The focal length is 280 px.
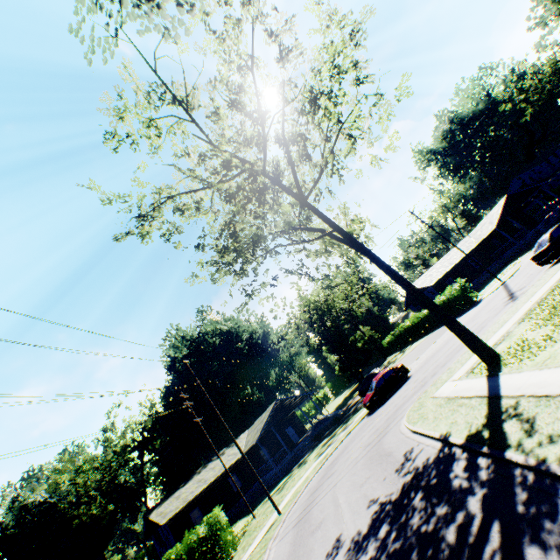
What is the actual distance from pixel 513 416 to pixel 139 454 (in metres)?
53.1

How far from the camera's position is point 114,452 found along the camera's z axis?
138 ft

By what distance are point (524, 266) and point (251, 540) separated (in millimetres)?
31561

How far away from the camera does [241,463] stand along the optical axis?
113 ft

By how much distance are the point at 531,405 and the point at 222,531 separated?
19525mm

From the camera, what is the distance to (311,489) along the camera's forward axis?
1722cm

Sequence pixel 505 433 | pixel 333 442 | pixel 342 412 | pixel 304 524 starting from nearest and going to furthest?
pixel 505 433
pixel 304 524
pixel 333 442
pixel 342 412

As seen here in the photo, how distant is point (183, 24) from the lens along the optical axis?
13.0 m

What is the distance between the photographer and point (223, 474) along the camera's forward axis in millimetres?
32656

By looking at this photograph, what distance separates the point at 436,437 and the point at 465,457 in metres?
2.28

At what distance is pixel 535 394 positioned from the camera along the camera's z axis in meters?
7.62

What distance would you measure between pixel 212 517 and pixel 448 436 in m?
16.9

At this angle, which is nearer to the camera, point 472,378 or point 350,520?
point 350,520

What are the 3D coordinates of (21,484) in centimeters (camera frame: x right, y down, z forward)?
(-4525, 3575, 4900)

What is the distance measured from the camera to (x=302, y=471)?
23828 millimetres

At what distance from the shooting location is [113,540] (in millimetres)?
57875

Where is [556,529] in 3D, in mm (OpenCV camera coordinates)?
(4317, 3907, 4379)

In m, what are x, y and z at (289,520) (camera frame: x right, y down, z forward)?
(0.50, 13.17, 15.35)

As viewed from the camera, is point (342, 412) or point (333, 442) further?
point (342, 412)

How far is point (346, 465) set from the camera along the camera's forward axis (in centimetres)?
1588

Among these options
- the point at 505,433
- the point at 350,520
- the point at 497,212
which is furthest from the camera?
the point at 497,212

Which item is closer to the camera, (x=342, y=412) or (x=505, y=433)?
(x=505, y=433)

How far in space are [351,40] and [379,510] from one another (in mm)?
19559
